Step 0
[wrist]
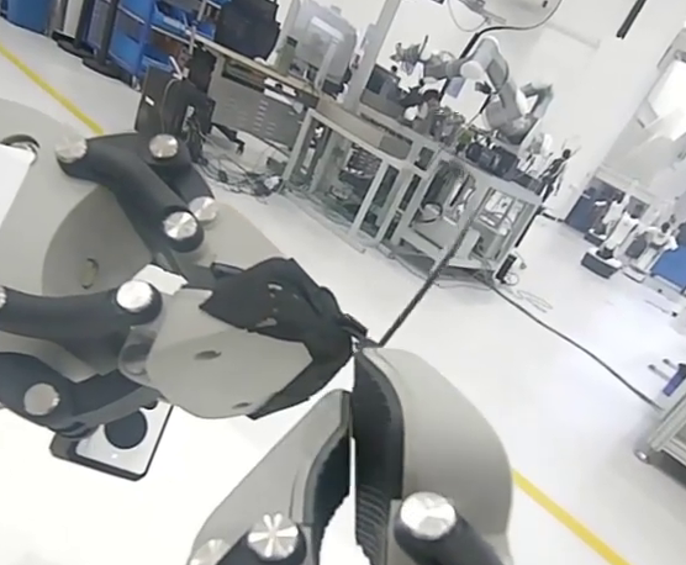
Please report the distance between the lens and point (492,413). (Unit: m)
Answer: 2.52 meters
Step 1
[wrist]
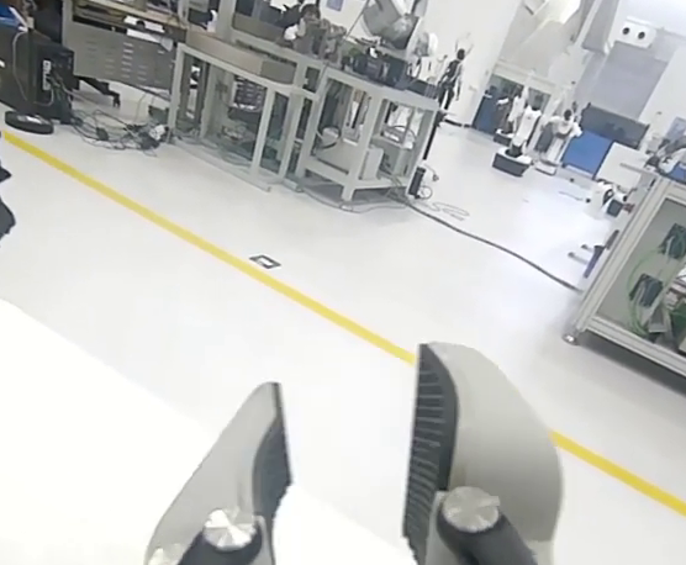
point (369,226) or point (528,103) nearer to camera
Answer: point (369,226)
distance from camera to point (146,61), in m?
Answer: 4.14 meters
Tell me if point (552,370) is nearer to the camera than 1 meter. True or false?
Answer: false
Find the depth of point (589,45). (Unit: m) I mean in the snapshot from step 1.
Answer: 6.13 meters
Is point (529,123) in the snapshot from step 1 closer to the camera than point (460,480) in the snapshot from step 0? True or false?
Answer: false
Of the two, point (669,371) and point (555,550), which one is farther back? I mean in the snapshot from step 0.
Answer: point (669,371)
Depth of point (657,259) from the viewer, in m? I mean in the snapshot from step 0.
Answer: 6.10 meters
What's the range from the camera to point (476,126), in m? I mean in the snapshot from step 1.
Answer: 6.55 meters
